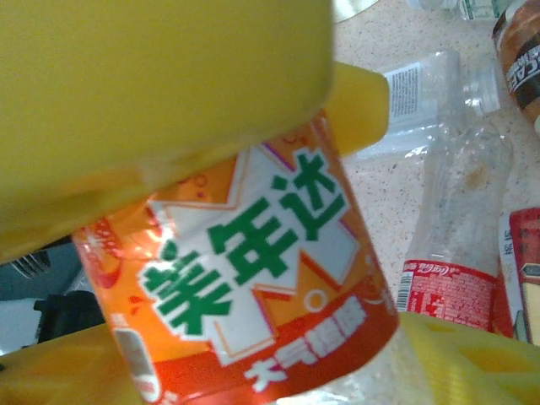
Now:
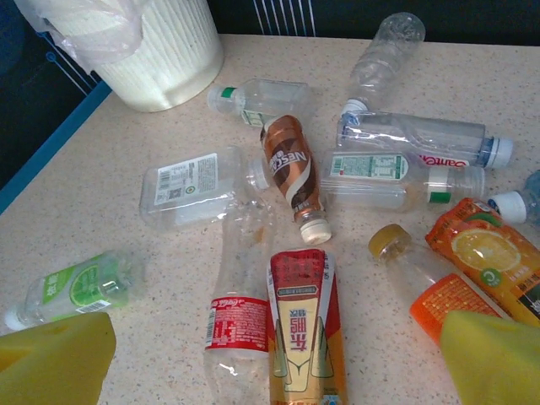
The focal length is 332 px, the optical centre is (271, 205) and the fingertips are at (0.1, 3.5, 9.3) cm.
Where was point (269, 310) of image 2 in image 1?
[502, 292]
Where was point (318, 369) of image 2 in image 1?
out of view
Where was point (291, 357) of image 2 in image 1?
out of view
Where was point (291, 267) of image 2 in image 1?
out of view
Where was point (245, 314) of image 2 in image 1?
[460, 289]
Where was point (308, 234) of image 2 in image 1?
out of view
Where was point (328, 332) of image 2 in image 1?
out of view
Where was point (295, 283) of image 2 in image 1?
out of view
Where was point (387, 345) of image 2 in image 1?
out of view
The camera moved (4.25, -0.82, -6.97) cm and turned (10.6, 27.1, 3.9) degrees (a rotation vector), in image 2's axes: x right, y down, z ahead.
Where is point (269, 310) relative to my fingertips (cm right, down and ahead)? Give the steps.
Match in image 1: (502, 292)
Lens distortion: small
With the camera's turn undone = (502, 292) rotated by (-10.6, -27.1, -3.9) degrees = (329, 330)
Shift in x = 329 - 269 = 60 px
Pixels from centre = 329 - 271 = 58 px
Depth = (focal length * move right - pixels from centre * move ahead) / shift = (332 * 4.25 - 58 * (-6.97)) / 60 = (1411 - (-404.26)) / 60 = 1815.26 / 60 = 30.3 cm
Right of the camera = (x - centre x) * depth / focal length = (269 - 271) * 30.3 / 332 = -0.2 cm
Down from the camera = (y - centre y) * depth / focal length = (310 - 205) * 30.3 / 332 = 9.6 cm
From the fingertips = (right, down, depth) - fingertips = (-0.2, 9.6, 30.3) - (0.1, 3.5, 9.3) = (-0.3, 6.1, 21.0) cm
Is that point where the fingertips would close? no
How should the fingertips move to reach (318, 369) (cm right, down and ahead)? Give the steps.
Match in image 1: out of view, so can't triangulate
Depth by eye: about 25.5 cm
Right of the camera = (x - centre x) * depth / focal length = (318 - 271) * 25.5 / 332 = 3.6 cm
Down from the camera = (y - centre y) * depth / focal length = (369 - 205) * 25.5 / 332 = 12.6 cm
From the fingertips = (right, down, depth) - fingertips = (3.6, 12.6, 25.5) - (0.1, 3.5, 9.3) = (3.5, 9.1, 16.2) cm
Is that point where the fingertips would close? no
